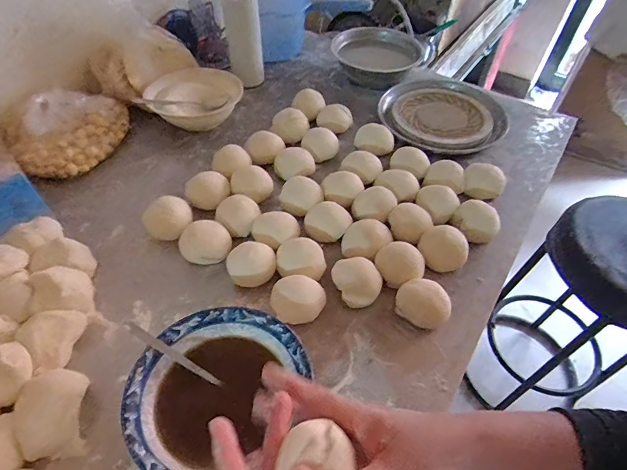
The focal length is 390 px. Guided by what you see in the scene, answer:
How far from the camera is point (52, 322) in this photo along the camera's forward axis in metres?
0.429

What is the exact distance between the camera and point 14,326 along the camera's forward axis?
17.20 inches

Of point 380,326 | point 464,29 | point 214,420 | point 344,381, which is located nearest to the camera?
point 214,420

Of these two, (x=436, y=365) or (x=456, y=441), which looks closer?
(x=456, y=441)

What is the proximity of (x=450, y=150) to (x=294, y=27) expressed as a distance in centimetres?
45.7

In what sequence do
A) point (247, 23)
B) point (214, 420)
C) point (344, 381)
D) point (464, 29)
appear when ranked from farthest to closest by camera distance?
point (464, 29) > point (247, 23) > point (344, 381) > point (214, 420)

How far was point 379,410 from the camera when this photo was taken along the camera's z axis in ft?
0.888

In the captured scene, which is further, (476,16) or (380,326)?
(476,16)

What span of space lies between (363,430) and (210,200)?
40.8 cm

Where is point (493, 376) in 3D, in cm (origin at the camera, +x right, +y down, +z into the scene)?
(53.4, 42.2, 111.8)

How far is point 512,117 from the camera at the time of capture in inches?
28.83

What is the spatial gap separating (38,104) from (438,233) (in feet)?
2.141

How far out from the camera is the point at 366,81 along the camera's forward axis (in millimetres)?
818

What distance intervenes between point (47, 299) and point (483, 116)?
0.744 m

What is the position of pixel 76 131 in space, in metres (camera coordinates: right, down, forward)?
(-0.389, -0.168, 0.655)

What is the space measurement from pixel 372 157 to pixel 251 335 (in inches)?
13.62

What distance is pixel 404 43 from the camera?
857 millimetres

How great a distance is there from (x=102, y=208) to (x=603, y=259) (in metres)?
0.906

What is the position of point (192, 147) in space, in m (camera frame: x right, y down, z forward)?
(-0.206, -0.148, 0.676)

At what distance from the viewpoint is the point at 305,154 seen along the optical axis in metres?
0.634

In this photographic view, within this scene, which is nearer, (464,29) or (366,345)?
(366,345)

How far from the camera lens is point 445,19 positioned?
3.673 ft

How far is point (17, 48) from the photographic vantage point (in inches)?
25.02
